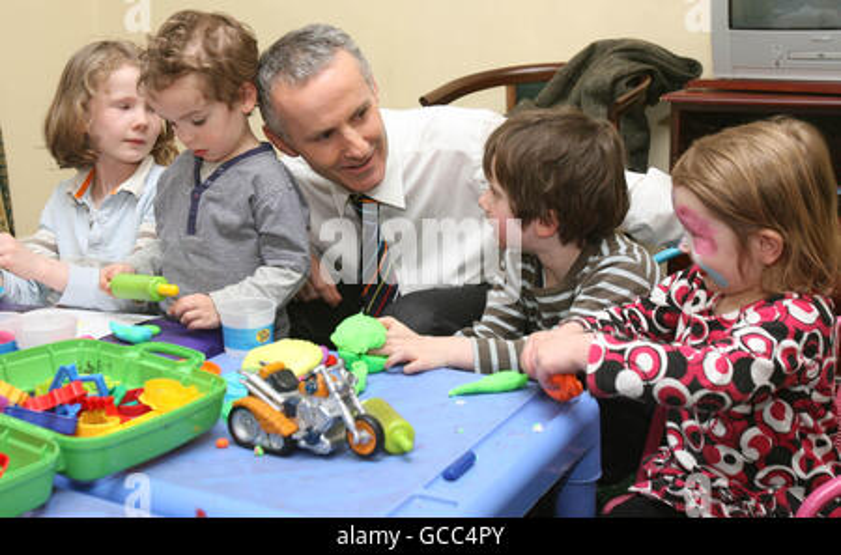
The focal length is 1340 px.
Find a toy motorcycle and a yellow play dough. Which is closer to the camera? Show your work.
Toy motorcycle: at (303, 412), depth ≈ 190.0 cm
Yellow play dough: at (286, 355), depth ≈ 212.7 cm
Comparison: 190.0 < 212.7
Closer to the camera: toy motorcycle
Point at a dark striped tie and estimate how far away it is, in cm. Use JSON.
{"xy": [374, 258], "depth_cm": 287.7}
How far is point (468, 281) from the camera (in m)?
2.866
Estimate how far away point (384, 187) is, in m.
2.834
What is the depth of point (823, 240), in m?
2.083
